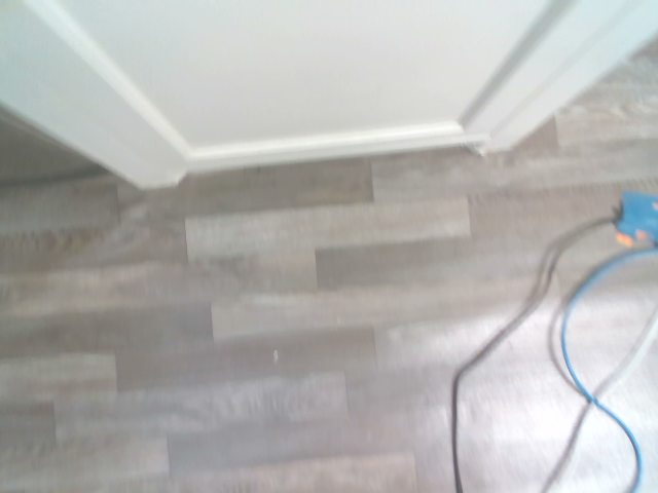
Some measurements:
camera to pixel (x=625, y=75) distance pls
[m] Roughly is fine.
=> I'd say 1.05 m.
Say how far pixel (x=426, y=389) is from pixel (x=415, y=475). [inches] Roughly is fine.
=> My estimate is 5 in.
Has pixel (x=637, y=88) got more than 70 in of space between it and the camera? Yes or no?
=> No
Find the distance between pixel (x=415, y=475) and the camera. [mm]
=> It's roughly 1008 mm from the lens.
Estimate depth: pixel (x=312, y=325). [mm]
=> Somewhere near 1017 mm.
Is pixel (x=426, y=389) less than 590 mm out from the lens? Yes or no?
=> No
